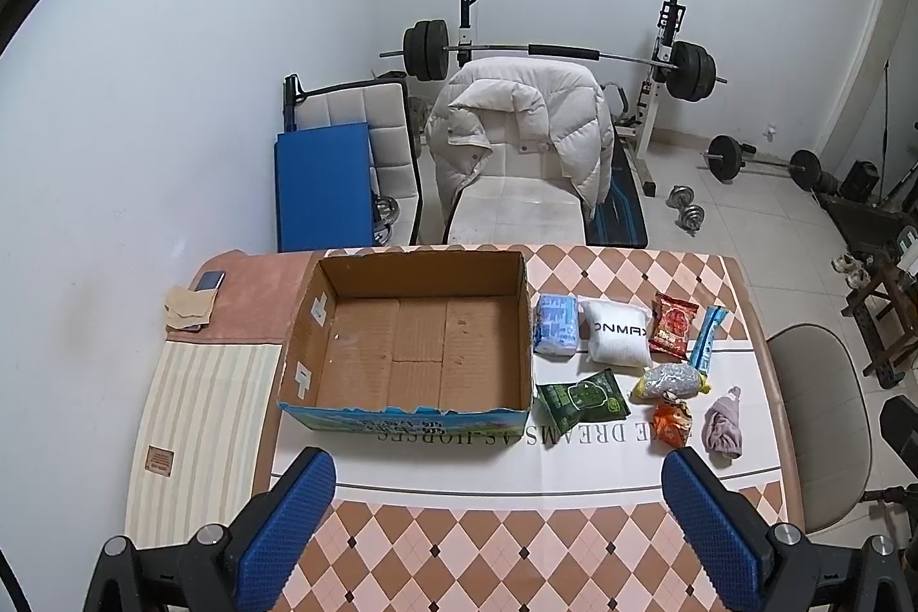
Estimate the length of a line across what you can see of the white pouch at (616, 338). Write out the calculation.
True size: about 10.3 cm
Edge pixels: (616, 301), (616, 365)
Apparent size = 365 - 301 = 64 px
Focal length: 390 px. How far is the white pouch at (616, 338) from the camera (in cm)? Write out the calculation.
Distance = focal length * true size / apparent size = 390 * 10.3 / 64 = 62.8 cm
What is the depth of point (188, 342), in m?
0.635
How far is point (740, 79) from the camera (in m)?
1.713
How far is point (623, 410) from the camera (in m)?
0.565
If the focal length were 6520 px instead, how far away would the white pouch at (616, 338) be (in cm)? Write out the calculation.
Distance = focal length * true size / apparent size = 6520 * 10.3 / 64 = 1049.3 cm
